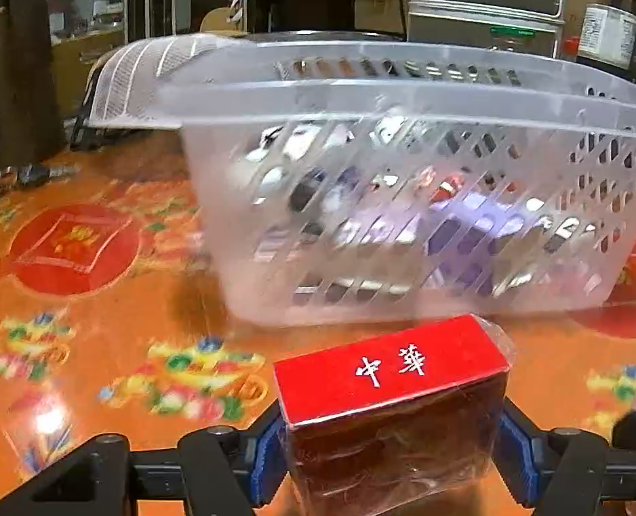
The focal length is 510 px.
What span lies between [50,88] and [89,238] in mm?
324

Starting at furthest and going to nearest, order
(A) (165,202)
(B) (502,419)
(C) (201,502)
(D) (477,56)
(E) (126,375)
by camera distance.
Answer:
1. (A) (165,202)
2. (D) (477,56)
3. (E) (126,375)
4. (B) (502,419)
5. (C) (201,502)

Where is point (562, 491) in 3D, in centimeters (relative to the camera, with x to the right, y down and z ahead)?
(3.9, 3.9, 6.9)

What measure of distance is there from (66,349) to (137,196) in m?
0.217

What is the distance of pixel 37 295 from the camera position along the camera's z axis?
304 millimetres

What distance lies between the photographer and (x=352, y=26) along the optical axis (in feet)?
4.528

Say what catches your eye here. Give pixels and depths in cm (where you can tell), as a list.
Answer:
- red box [392, 421]: 11.2 cm
- dark flask [6, 69]: 49.1 cm
- orange patterned table [74, 313]: 28.5 cm
- clear plastic basket [426, 190]

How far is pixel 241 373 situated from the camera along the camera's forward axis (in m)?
0.240

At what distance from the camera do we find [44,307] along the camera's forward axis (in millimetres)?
291

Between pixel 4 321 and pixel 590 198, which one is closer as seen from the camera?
pixel 590 198

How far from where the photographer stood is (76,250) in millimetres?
358

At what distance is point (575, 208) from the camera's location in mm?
219

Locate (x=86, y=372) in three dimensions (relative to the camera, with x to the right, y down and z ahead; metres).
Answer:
(-0.123, 0.057, 0.240)

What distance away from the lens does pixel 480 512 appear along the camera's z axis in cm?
16.7

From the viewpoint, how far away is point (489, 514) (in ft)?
0.543

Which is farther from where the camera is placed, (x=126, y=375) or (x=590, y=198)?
(x=126, y=375)

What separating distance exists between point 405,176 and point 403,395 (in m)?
0.122

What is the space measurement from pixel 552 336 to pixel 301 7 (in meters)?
1.284
